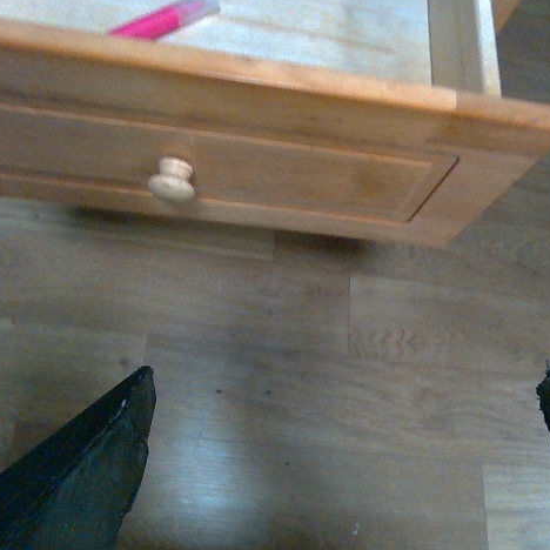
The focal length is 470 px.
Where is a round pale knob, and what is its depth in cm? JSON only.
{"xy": [172, 186], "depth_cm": 24.5}
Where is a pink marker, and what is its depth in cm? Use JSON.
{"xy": [166, 20], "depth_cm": 31.6}
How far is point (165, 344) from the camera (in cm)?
54.2
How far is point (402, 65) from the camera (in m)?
0.346
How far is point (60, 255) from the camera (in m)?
0.557
